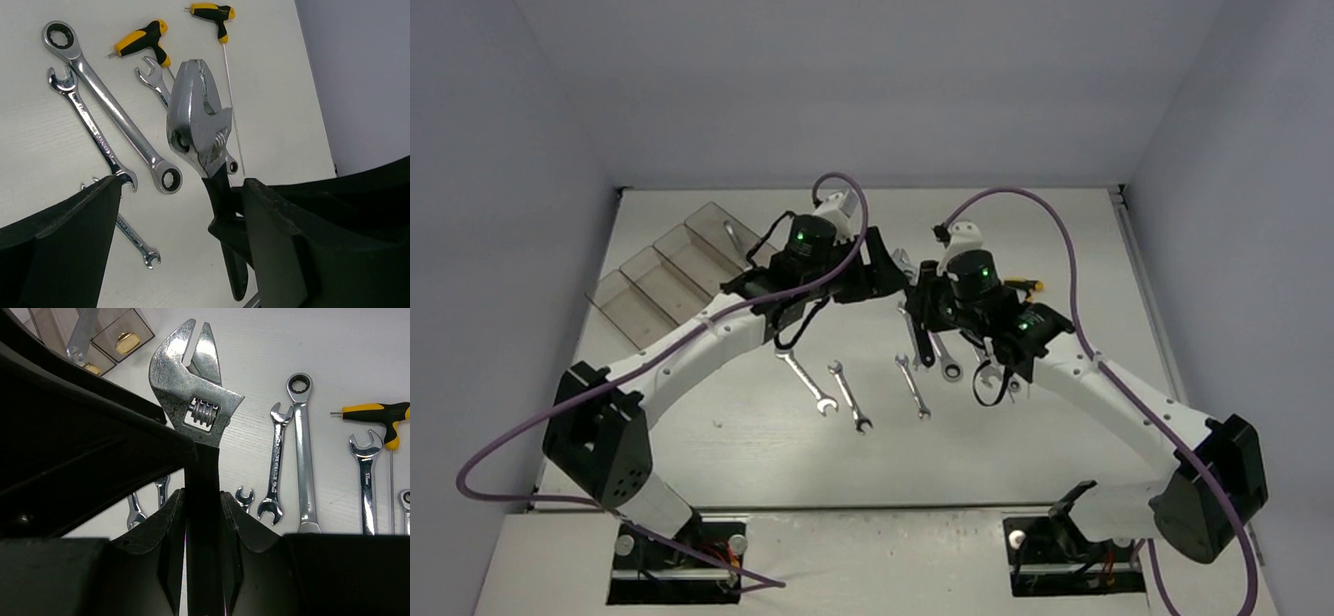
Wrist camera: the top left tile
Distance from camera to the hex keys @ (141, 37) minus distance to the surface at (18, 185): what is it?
About 7.4 centimeters

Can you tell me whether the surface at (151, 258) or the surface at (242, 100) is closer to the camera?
The surface at (151, 258)

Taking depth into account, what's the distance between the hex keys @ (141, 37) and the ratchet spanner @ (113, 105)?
About 8.7 centimeters

